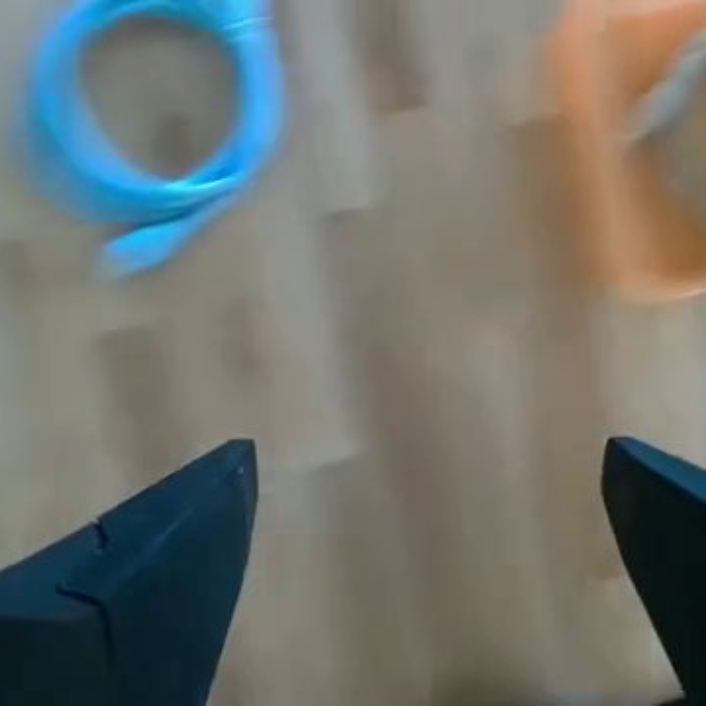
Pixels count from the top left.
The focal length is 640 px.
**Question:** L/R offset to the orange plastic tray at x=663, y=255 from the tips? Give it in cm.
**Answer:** 16.8 centimeters to the right

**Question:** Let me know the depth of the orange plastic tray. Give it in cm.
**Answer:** 40.1 centimeters

